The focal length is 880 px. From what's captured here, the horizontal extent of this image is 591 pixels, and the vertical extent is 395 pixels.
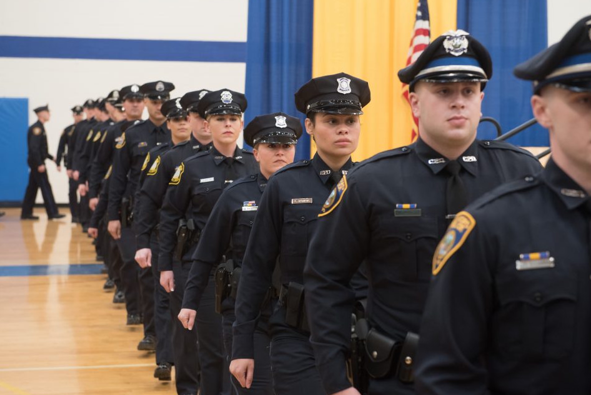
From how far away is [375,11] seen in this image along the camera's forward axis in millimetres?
7070

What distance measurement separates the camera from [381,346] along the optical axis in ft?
7.87

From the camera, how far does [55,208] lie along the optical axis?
17.6 metres

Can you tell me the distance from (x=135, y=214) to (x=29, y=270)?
4.23m

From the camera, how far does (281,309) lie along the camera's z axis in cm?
359

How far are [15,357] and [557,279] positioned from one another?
607 centimetres

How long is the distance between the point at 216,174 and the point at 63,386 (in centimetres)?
199

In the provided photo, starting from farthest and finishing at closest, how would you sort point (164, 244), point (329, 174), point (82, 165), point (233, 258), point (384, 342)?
point (82, 165) → point (164, 244) → point (233, 258) → point (329, 174) → point (384, 342)

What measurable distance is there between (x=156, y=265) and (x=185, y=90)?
12287mm

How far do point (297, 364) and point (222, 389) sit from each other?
1.61 m

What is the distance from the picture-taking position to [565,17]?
765 cm

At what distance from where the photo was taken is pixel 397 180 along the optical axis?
8.16 feet

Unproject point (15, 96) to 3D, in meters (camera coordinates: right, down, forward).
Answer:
(-5.89, -2.13, 18.55)

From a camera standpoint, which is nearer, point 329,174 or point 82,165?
point 329,174

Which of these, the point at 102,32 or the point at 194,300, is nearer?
the point at 194,300

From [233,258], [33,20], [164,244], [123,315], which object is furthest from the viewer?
[33,20]

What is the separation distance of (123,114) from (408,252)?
9201 millimetres

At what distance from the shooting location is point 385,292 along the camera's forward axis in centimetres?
245

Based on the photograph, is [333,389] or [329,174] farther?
[329,174]

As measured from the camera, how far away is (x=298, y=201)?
3678 mm

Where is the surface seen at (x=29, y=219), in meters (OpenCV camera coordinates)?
(-5.23, 0.42, 17.32)

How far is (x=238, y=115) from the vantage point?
17.4ft

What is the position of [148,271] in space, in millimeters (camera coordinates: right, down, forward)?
(-1172, 592, 7040)
